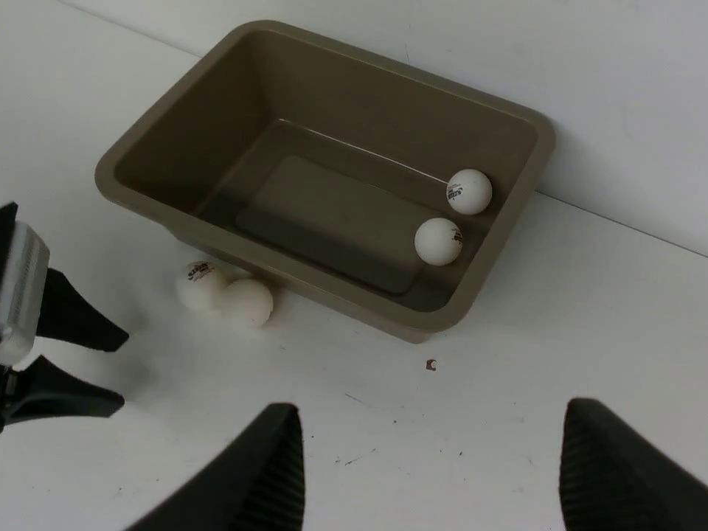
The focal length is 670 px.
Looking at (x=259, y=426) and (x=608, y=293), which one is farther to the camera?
(x=608, y=293)

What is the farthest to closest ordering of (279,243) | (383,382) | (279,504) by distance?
1. (279,243)
2. (383,382)
3. (279,504)

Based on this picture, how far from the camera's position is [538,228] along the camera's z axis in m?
0.592

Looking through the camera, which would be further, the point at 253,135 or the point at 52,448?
the point at 253,135

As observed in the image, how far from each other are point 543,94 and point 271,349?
0.987 ft

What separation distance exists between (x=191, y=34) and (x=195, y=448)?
44.9 cm

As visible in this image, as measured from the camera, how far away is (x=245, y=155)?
2.135 ft

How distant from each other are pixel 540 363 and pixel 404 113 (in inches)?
9.83

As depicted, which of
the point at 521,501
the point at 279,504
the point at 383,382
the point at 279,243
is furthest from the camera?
the point at 279,243

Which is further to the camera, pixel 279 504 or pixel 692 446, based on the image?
pixel 692 446

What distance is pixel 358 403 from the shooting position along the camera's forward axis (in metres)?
0.505

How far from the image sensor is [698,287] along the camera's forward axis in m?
0.550

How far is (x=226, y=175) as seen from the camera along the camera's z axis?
0.637m

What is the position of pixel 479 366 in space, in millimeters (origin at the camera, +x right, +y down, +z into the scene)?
(99, 80, 518)

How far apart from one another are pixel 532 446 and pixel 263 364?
0.700 feet

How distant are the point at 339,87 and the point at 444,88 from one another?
106mm

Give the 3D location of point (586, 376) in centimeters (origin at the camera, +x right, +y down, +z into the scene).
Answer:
(18.1, 8.7, 50.8)

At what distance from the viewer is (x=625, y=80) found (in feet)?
1.598

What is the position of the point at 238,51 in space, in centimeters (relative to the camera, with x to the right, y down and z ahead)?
(-10.2, -19.1, 61.3)

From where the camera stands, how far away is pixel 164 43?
2.460 ft

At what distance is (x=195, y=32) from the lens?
2.374 feet

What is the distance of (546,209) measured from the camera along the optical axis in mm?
604

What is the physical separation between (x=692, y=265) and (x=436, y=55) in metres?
0.287
